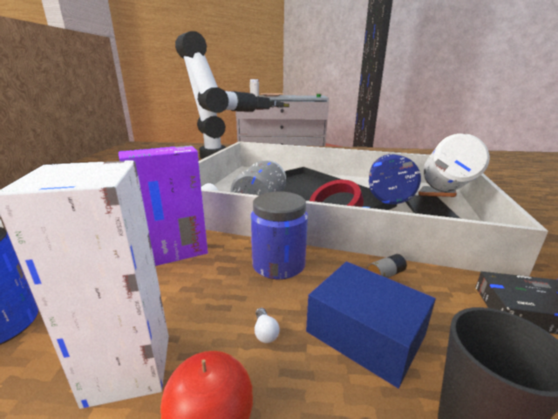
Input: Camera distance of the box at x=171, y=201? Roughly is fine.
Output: Its depth is about 16 inches.
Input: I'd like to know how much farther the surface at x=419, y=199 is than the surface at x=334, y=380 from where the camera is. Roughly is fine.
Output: About 15 inches.
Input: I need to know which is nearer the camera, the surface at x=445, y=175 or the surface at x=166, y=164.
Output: Should be the surface at x=166, y=164.
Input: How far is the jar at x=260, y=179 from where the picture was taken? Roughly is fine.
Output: It's 22 inches away.
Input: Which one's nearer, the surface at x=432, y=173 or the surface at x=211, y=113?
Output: The closer one is the surface at x=432, y=173.
